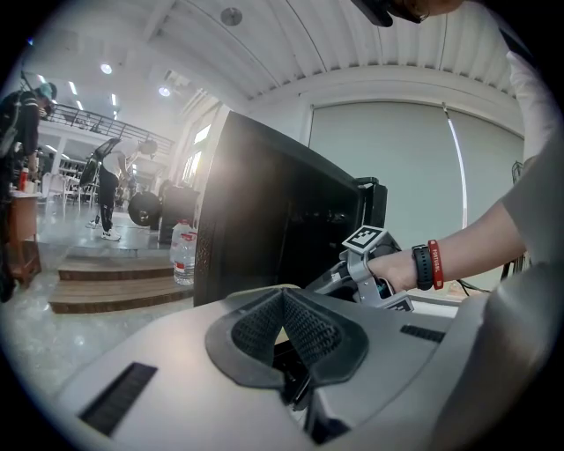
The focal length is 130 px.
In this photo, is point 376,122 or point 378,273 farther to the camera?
point 376,122

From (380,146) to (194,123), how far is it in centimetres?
660.9

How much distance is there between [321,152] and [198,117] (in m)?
6.078

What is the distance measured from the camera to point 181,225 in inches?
57.53

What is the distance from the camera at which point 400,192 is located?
1063 mm

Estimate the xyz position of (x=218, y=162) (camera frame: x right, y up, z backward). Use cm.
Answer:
(-9.2, 9.0, -17.1)

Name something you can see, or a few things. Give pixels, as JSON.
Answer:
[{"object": "fridge", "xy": [272, 220]}]

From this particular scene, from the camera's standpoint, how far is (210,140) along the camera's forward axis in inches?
109.74

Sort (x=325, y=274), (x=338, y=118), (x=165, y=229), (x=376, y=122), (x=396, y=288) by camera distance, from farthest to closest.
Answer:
(x=165, y=229), (x=338, y=118), (x=376, y=122), (x=325, y=274), (x=396, y=288)

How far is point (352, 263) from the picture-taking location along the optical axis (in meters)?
0.189

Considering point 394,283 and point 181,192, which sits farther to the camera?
point 181,192

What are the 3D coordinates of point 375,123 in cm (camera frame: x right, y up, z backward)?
(113.5, 123.2, -119.3)

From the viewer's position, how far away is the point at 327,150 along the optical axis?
150.0 centimetres

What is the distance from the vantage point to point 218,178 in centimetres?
17.4

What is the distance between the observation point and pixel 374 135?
1.203m

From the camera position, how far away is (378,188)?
326 mm

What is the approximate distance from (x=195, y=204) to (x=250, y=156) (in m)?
2.238

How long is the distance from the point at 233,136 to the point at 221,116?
394.5 cm
